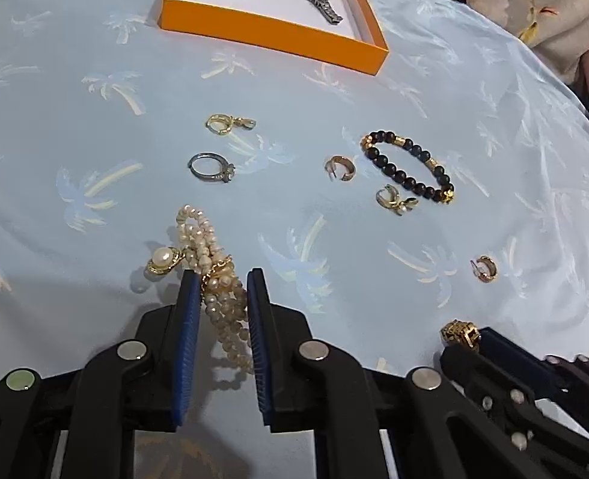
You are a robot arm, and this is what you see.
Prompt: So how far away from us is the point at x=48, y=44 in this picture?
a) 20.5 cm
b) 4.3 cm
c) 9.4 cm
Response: a

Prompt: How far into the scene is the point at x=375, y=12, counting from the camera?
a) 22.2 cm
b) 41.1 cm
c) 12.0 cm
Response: b

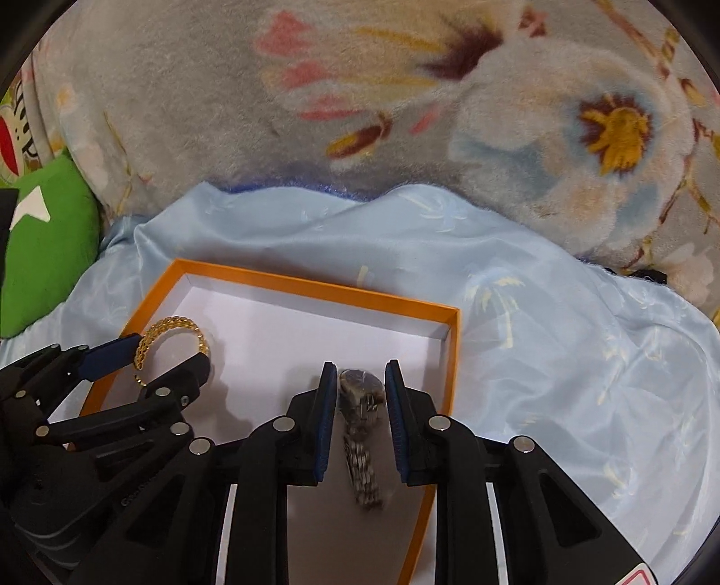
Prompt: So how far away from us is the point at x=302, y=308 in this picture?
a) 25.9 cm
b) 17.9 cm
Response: b

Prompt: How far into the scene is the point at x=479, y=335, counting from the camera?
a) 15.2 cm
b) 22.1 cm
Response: a

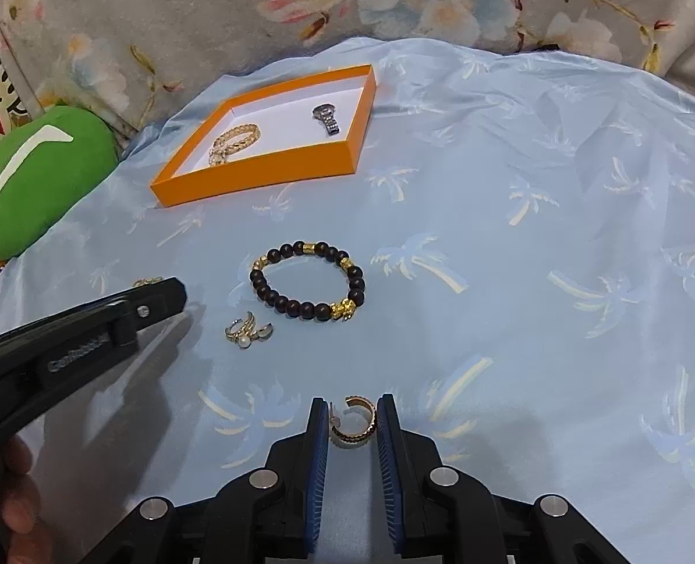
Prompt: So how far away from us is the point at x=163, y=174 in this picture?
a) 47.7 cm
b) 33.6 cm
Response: b

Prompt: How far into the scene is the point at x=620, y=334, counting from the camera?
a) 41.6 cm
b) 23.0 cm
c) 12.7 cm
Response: c

